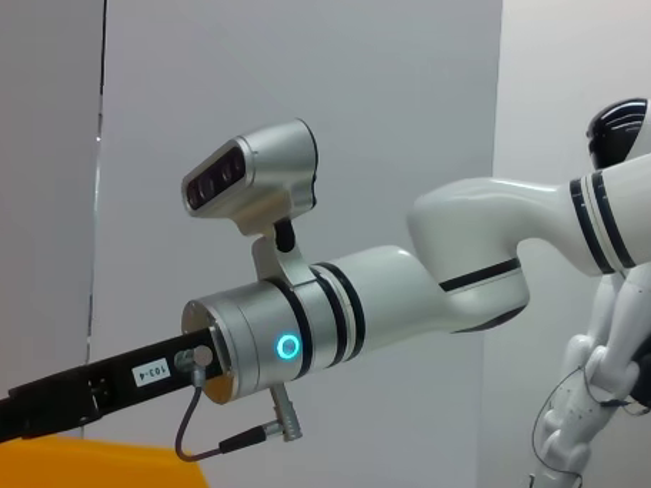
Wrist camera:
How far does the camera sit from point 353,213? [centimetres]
86.7 centimeters
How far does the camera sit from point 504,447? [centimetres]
256.1 centimeters
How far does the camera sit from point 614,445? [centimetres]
246.3 centimeters
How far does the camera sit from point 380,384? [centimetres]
85.0 centimeters
